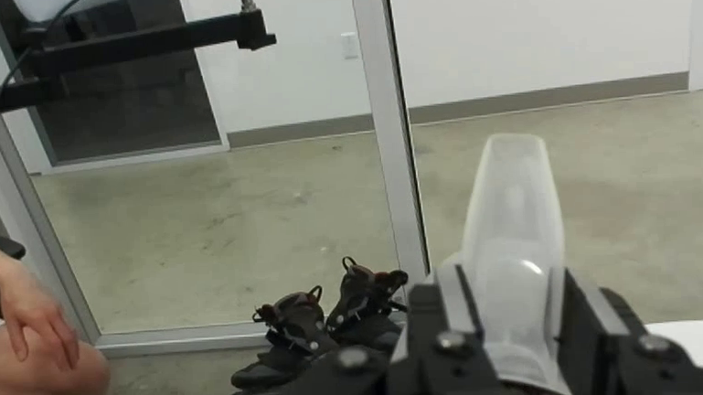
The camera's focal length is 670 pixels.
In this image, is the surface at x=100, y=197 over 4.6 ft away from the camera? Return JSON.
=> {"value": true}
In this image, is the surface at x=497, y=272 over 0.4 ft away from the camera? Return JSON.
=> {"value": true}
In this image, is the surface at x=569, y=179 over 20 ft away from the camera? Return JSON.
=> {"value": false}
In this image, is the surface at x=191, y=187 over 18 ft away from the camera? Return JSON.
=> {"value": false}
